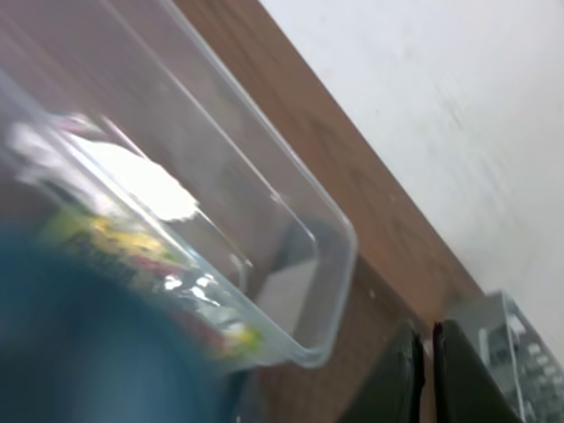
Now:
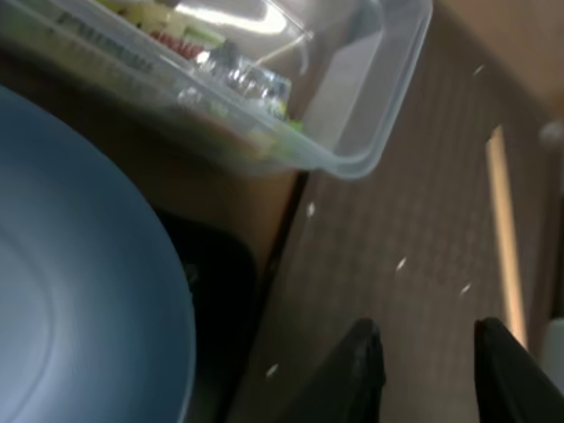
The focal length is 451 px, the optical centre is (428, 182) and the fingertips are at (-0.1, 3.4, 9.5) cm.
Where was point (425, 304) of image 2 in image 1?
out of view
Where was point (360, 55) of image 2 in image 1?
[298, 276]
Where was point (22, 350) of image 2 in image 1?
out of view
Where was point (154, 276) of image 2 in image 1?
out of view
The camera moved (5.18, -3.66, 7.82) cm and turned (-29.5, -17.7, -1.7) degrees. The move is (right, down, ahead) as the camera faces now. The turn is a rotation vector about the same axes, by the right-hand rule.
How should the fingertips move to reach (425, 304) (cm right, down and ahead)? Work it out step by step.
In image 1: out of view, so can't triangulate
Depth: about 35.7 cm
Right of the camera: about -0.3 cm
Down from the camera: about 9.8 cm
From the fingertips = (right, down, depth) - fingertips = (-0.3, 9.8, 35.7) - (-0.1, 3.4, 9.5) = (-0.2, 6.4, 26.2) cm
Between the fingers? no
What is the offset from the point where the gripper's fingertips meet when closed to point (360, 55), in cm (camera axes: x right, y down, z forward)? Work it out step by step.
In image 1: (298, 276)
Lens distortion: small
With the camera's turn undone = (298, 276) rotated by (29.5, 17.7, 1.7) degrees = (443, 35)
Shift in x = 443 - 360 = 83 px
Pixels from centre = 443 - 428 = 15 px
Depth = (focal length * move right - pixels from centre * move ahead) / shift = (451 * 5.18 - 15 * 7.82) / 83 = (2336.18 - 117.3) / 83 = 2218.88 / 83 = 26.7 cm
Right of the camera = (x - centre x) * depth / focal length = (360 - 428) * 26.7 / 451 = -4.0 cm
Down from the camera = (y - centre y) * depth / focal length = (55 - 182) * 26.7 / 451 = -7.5 cm
From the fingertips = (right, down, depth) - fingertips = (-4.0, -7.5, 26.7) - (-0.1, 3.4, 9.5) = (-3.9, -10.9, 17.2) cm
Between the fingers? no
